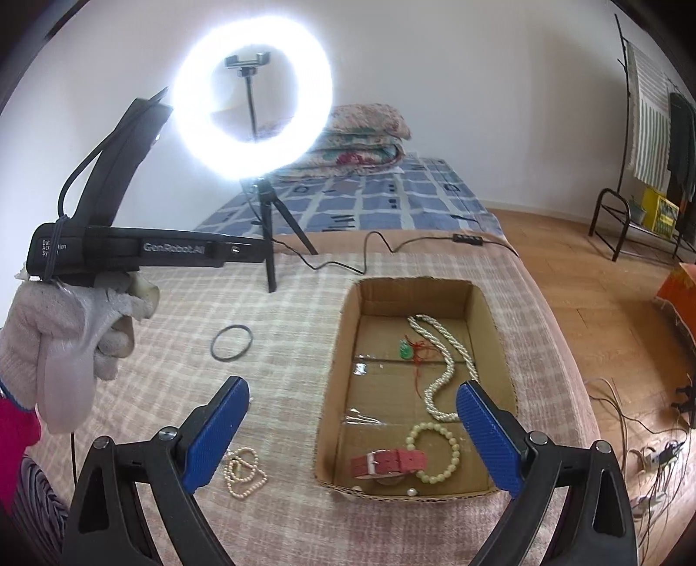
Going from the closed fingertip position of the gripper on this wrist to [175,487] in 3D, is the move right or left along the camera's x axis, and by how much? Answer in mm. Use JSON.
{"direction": "left", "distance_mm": 45}

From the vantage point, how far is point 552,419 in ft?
0.732

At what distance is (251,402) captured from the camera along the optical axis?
295 millimetres

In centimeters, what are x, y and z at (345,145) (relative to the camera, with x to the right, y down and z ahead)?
(-2.0, -66.0, 98.6)

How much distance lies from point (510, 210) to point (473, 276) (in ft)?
4.771

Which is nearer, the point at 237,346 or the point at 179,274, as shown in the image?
the point at 237,346

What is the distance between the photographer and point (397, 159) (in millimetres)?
1018

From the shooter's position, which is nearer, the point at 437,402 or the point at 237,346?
the point at 437,402

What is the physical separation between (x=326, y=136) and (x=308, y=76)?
31.93 inches

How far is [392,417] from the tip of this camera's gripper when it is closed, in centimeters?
16.6

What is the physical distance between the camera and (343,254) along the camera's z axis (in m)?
0.530

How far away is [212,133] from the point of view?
0.339 meters

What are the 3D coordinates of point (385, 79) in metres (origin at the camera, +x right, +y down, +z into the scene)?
(0.198, -1.251, 1.109)

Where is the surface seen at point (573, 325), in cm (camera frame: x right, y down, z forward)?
(81.4, 8.3, 72.2)

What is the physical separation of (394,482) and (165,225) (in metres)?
0.916

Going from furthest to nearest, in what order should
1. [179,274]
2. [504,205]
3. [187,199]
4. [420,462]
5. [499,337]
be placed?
[504,205] → [187,199] → [179,274] → [499,337] → [420,462]

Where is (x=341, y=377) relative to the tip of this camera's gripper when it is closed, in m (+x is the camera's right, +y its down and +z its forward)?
(-0.010, 0.043, 0.149)

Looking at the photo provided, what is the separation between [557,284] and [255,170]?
1176mm

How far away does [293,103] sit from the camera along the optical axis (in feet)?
3.988

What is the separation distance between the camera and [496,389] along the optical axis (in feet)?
0.776

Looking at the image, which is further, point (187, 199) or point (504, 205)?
point (504, 205)

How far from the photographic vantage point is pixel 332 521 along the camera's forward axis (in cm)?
18.7

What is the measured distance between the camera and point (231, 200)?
3.415 ft

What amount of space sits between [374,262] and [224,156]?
13.12 inches

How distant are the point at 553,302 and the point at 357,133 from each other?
3.385ft

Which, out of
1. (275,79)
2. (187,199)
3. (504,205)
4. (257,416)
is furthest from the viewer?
(504,205)

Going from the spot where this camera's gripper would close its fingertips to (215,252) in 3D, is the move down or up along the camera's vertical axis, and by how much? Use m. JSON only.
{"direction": "up", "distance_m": 0.066}
